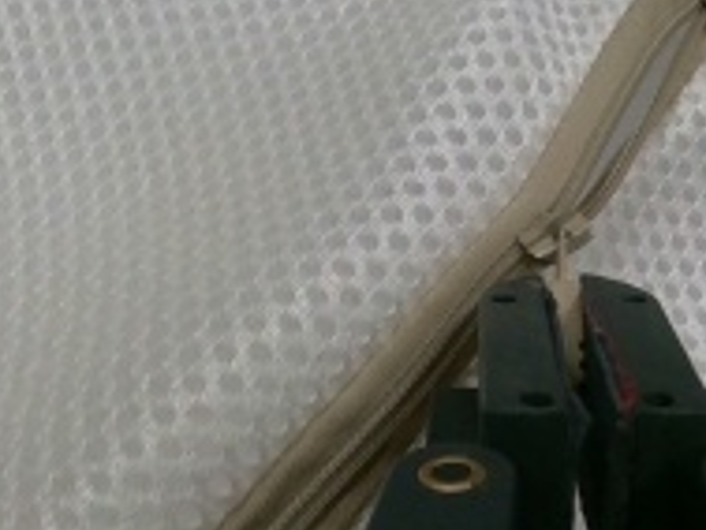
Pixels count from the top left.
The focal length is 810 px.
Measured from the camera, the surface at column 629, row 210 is 13.1 cm away.
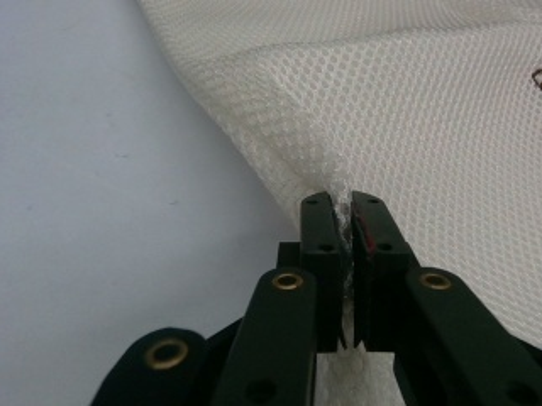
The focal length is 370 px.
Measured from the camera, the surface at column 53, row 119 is 16.5 cm away.
